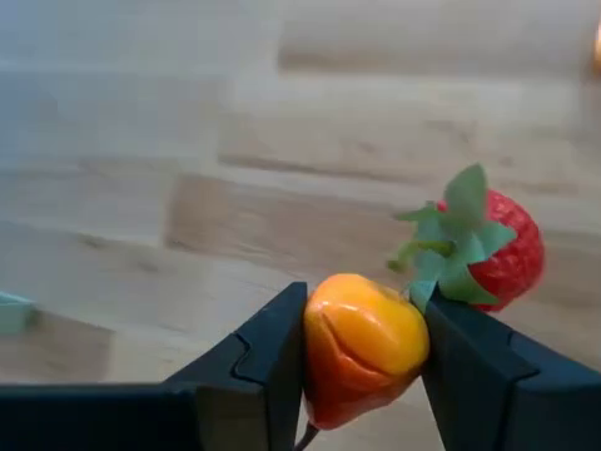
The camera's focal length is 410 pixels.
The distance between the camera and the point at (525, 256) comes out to 8.7 cm.
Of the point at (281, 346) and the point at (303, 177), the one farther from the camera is the point at (303, 177).
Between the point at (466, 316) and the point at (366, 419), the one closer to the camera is the point at (466, 316).
